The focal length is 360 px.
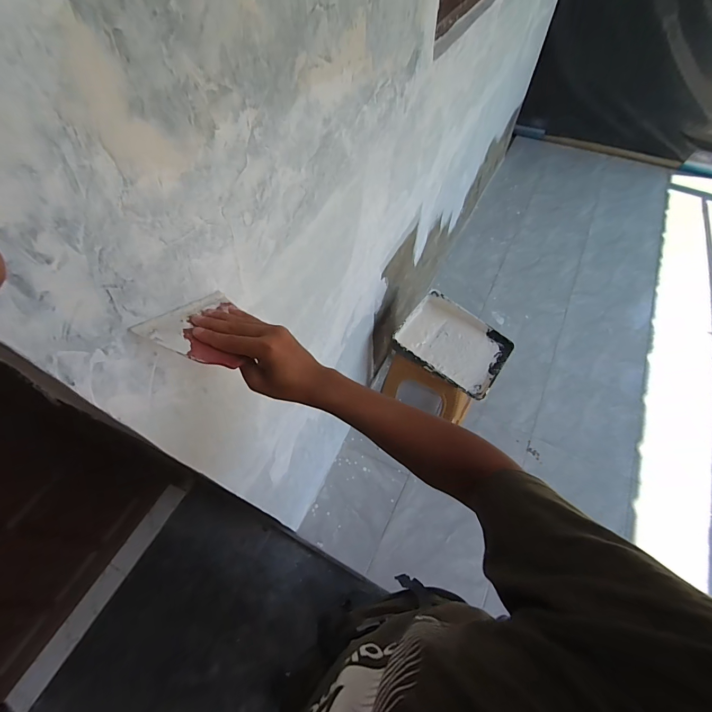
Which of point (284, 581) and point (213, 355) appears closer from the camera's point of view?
point (213, 355)

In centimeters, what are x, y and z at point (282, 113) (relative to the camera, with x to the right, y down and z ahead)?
(-9.0, -29.4, 43.1)

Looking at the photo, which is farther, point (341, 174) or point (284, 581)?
point (284, 581)

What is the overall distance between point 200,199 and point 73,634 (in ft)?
5.24

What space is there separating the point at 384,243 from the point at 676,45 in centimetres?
196.6

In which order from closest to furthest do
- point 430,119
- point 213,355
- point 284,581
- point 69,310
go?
1. point 69,310
2. point 213,355
3. point 430,119
4. point 284,581

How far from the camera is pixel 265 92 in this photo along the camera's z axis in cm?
39.5

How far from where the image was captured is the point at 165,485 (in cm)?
139.6

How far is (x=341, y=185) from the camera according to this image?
0.63 meters

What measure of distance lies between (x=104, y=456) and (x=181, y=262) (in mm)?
1152

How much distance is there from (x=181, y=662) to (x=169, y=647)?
0.220 feet

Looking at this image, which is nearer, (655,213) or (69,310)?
(69,310)

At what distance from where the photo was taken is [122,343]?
36.3 centimetres

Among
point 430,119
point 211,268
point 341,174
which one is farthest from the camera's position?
point 430,119

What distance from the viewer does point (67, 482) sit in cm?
111.8

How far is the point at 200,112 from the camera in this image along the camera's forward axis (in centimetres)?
33.6

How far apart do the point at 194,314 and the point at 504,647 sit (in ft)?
1.33

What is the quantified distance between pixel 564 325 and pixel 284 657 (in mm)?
1787

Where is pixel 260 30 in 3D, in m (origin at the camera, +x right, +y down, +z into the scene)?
(-0.096, -0.328, 0.358)

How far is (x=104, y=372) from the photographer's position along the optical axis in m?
0.36

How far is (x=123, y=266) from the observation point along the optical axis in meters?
0.33

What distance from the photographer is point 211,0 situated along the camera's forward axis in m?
0.30

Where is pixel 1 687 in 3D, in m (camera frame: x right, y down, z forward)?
(-1.083, 1.013, 1.087)
